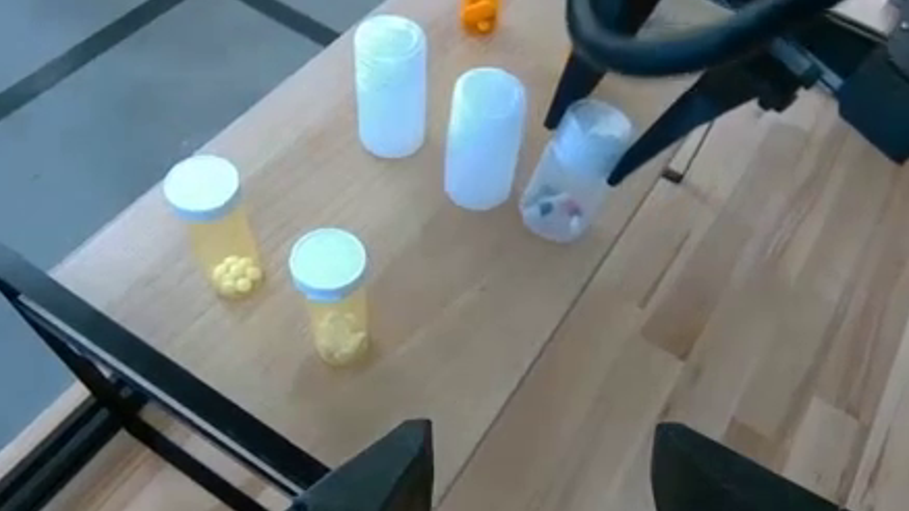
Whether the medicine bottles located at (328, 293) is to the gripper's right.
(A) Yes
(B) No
(B)
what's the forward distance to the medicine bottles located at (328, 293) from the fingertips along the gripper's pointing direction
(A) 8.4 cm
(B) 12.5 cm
(B)
